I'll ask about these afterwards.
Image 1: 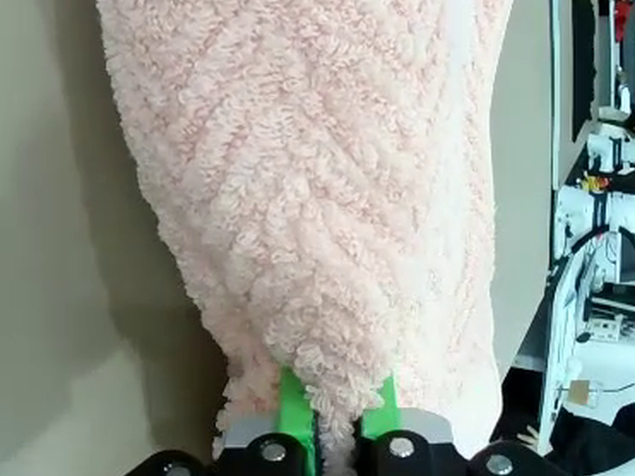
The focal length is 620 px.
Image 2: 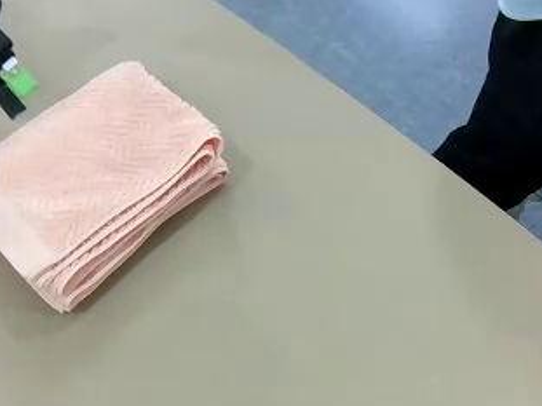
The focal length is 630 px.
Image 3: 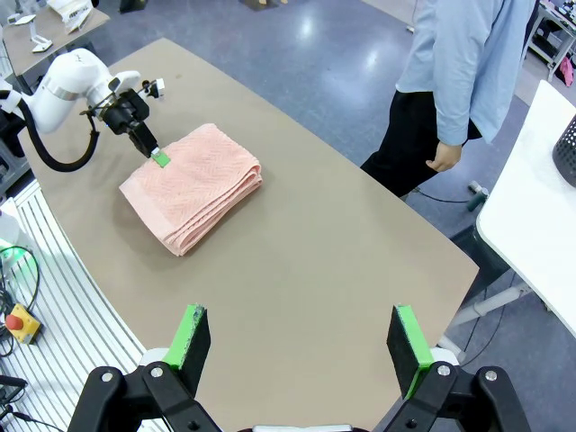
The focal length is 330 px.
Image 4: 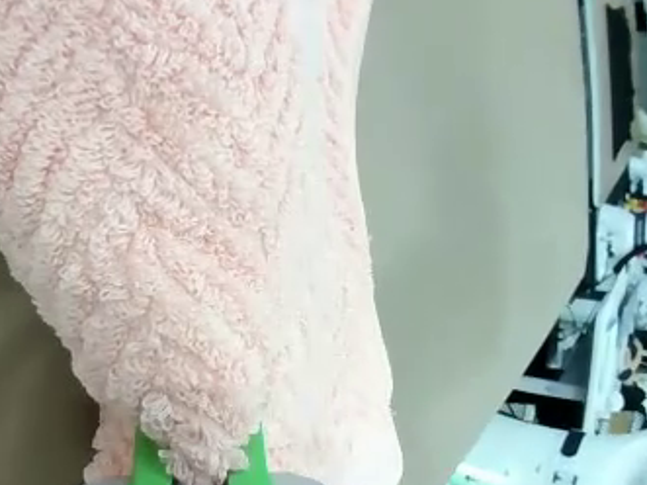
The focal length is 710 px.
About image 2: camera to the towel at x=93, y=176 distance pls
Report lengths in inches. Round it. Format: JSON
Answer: {"answer_in": 25}
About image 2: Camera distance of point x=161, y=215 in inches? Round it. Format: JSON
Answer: {"answer_in": 25}
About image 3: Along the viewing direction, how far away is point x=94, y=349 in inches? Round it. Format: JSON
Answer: {"answer_in": 25}
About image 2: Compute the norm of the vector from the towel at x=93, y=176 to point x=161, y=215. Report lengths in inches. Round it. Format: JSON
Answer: {"answer_in": 3}
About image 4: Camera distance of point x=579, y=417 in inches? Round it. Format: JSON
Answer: {"answer_in": 82}
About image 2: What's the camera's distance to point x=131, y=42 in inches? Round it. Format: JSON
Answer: {"answer_in": 32}
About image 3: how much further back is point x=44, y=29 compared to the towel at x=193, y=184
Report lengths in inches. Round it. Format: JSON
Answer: {"answer_in": 27}
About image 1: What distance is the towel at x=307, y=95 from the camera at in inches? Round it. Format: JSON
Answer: {"answer_in": 5}
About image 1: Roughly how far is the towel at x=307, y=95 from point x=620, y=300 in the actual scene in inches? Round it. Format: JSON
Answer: {"answer_in": 203}
